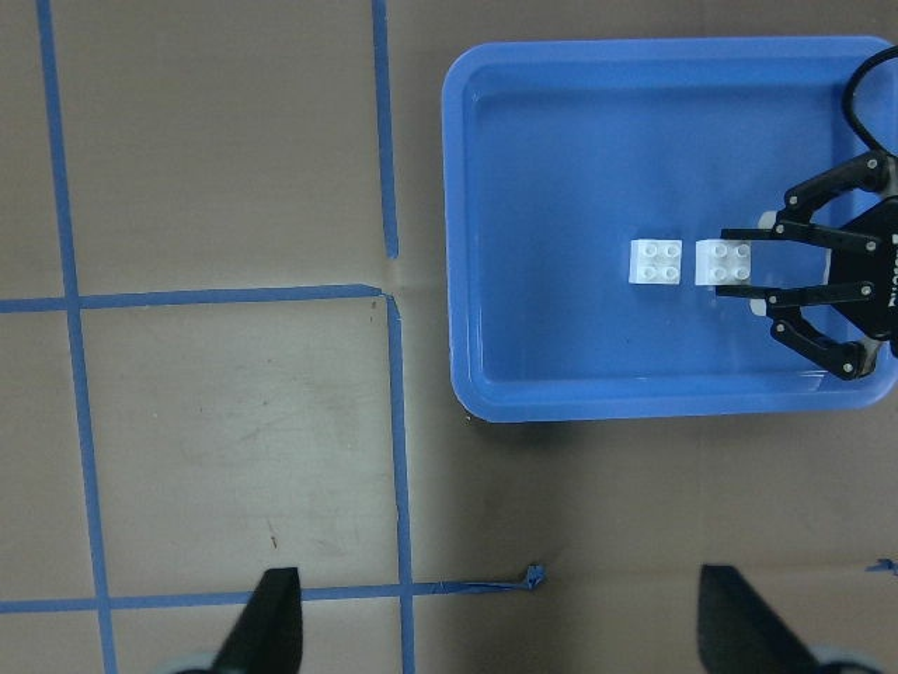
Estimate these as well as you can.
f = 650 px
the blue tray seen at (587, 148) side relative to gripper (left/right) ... Right.
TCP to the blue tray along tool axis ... 344 mm.
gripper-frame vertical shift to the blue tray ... 162 mm up.
